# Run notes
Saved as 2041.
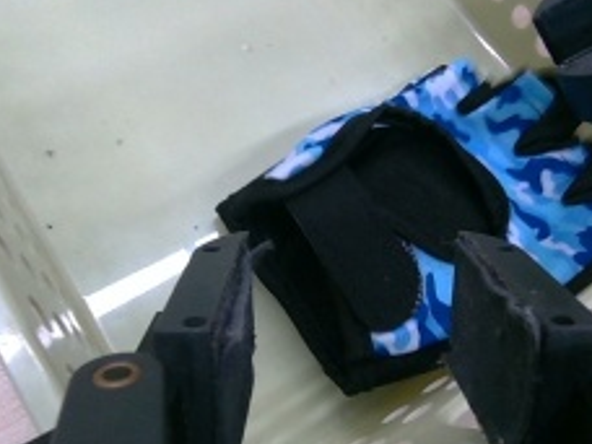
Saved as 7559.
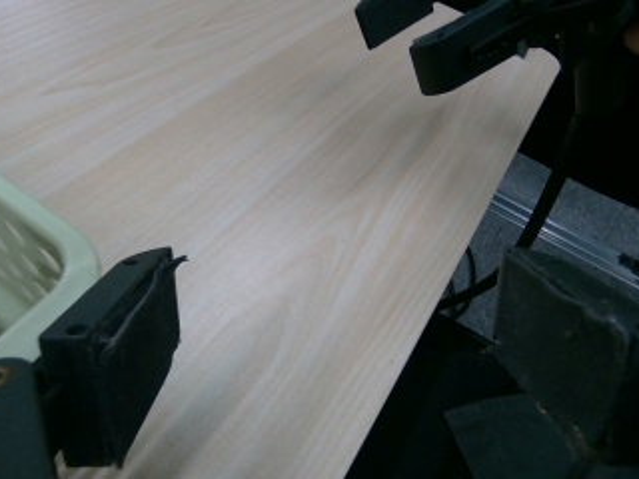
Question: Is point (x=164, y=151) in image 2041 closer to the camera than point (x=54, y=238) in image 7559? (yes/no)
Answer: No.

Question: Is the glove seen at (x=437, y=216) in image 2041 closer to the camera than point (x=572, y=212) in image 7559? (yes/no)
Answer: Yes.

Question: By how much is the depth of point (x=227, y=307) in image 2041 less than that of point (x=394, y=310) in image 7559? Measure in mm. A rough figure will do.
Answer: 136

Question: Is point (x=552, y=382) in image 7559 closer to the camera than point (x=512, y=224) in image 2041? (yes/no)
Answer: Yes.

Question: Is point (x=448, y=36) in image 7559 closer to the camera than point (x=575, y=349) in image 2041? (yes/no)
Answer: No.

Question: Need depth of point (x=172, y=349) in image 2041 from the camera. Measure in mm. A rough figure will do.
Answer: 72

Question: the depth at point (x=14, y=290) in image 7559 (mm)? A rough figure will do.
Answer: 170

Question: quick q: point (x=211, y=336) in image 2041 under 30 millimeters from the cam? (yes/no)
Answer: No.

